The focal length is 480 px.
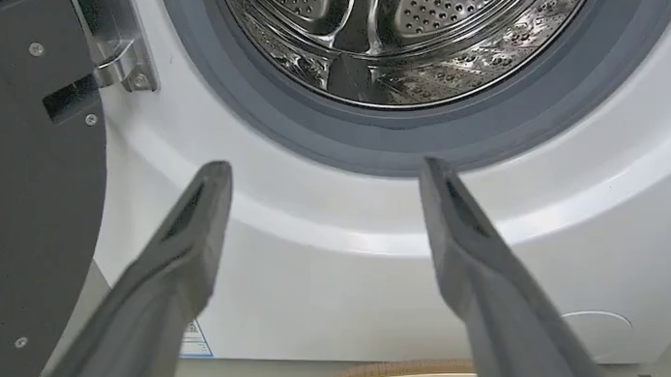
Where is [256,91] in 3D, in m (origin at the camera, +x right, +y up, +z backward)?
(-0.061, 0.073, -0.354)

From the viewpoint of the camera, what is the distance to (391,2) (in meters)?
0.393

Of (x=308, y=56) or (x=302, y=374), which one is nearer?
(x=308, y=56)

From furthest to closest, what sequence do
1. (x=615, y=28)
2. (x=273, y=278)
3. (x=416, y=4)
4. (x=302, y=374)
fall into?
(x=302, y=374), (x=273, y=278), (x=416, y=4), (x=615, y=28)

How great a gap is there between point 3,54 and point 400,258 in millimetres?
340

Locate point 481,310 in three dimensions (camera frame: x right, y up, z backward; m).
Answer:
(0.022, -0.018, -0.073)

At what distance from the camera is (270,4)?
0.390 meters

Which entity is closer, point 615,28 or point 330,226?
point 615,28

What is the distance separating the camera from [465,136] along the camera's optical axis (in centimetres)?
38.7

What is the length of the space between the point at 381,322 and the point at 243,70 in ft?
1.030

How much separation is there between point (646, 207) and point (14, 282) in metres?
0.464

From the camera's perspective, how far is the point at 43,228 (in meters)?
0.300

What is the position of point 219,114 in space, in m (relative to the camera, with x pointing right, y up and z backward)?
(-0.093, 0.058, -0.370)

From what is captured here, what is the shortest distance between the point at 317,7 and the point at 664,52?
0.868ft

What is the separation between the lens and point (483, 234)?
0.084 m

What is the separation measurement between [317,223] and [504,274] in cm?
37.4

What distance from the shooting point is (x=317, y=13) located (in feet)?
1.307

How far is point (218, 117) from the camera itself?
1.223ft

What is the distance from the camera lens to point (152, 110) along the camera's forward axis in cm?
36.8

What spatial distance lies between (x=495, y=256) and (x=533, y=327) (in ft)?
0.046

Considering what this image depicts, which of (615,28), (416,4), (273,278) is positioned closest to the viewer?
(615,28)

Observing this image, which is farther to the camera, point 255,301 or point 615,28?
point 255,301

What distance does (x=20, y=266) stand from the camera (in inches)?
11.57
